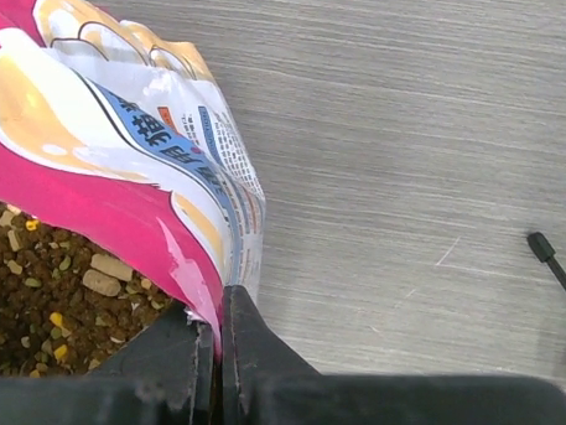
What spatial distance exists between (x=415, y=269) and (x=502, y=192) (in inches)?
3.49

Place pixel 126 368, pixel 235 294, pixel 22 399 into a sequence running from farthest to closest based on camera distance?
pixel 235 294, pixel 126 368, pixel 22 399

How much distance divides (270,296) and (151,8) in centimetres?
24.8

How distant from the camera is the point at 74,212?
0.08m

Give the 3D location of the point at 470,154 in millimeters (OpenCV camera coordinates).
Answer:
(143, -44, 429)

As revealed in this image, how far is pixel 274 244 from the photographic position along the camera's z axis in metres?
0.42

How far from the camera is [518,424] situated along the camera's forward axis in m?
0.04

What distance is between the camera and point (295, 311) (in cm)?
42.0

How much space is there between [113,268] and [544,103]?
1.158 feet

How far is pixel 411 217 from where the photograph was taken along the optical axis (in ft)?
1.40

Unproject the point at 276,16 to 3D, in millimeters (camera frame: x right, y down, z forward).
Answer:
(-6, -154, 428)

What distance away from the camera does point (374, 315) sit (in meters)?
0.42

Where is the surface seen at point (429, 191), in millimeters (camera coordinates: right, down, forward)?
(112, -16, 427)

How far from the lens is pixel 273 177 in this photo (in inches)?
16.66

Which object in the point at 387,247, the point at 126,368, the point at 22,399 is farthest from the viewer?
the point at 387,247

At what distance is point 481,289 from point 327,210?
0.13 metres

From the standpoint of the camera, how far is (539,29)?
0.43 metres

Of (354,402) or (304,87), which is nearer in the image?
(354,402)

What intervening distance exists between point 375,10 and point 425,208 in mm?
159

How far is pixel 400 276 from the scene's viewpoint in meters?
0.42

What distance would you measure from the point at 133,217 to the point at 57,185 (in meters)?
0.01

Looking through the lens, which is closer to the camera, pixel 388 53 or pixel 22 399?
pixel 22 399
